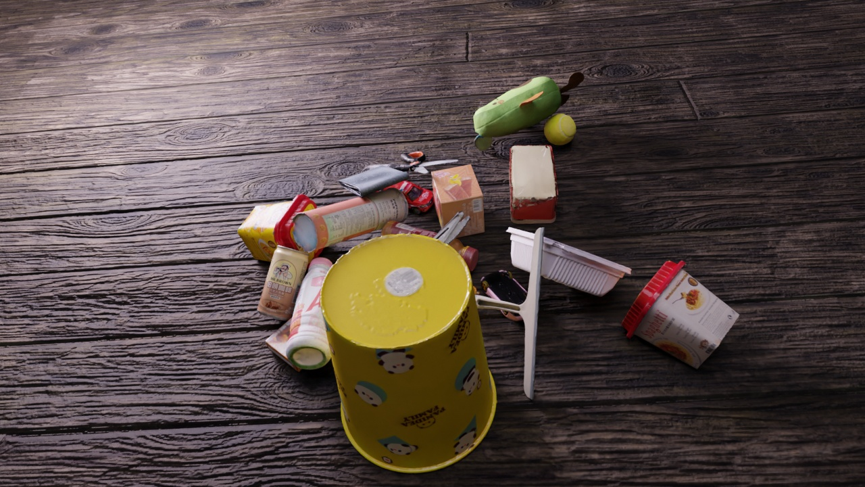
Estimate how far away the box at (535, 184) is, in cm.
117.9
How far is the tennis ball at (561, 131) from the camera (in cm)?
129.4
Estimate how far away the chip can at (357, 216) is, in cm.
109.8
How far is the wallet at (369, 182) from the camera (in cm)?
114.2
